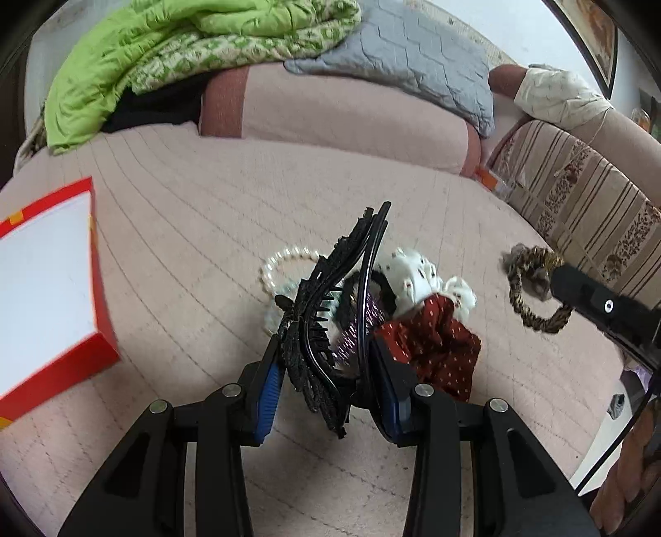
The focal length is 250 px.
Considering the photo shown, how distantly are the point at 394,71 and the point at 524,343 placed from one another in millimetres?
621

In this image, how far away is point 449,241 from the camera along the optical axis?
32.6cm

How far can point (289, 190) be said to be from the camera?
31.1cm

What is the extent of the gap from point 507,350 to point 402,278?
15.0cm

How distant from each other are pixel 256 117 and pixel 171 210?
34.5 cm

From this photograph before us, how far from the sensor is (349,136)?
1.728ft

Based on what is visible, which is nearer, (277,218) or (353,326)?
(353,326)

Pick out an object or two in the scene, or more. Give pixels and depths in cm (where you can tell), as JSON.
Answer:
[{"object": "white dotted scrunchie", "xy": [413, 272], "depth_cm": 17.5}, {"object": "long bolster", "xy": [351, 111], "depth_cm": 48.9}, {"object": "green quilt", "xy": [165, 54]}, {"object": "dark red dotted scrunchie", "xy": [434, 347], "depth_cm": 15.6}, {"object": "white pearl bracelet", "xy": [285, 257]}, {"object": "quilted pink bed", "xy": [206, 231], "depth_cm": 22.0}]

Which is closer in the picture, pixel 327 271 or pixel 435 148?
pixel 327 271

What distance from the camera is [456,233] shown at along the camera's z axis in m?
0.352

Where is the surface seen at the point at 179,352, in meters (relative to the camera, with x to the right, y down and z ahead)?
(-0.095, 0.048, 0.136)

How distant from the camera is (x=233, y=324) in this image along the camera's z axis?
0.164 meters

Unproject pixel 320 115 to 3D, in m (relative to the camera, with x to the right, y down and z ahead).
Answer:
(-0.018, -0.354, 0.480)

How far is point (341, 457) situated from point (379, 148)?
62.0cm

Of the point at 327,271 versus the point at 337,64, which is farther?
the point at 337,64

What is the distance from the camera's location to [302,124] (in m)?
0.484

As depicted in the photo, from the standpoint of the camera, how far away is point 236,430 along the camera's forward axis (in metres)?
0.061

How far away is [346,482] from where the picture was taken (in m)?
0.104
